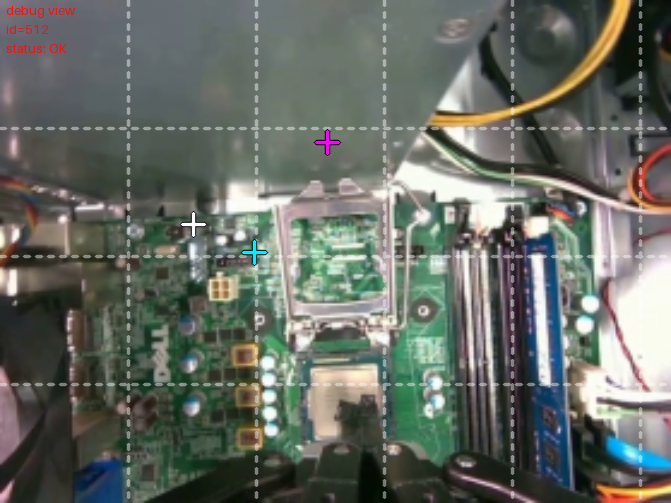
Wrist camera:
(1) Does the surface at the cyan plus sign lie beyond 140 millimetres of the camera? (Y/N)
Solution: Y
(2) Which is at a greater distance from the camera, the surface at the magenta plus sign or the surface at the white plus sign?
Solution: The surface at the white plus sign
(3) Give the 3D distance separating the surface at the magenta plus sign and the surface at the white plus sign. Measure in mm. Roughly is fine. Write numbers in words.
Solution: Ninety-six millimetres
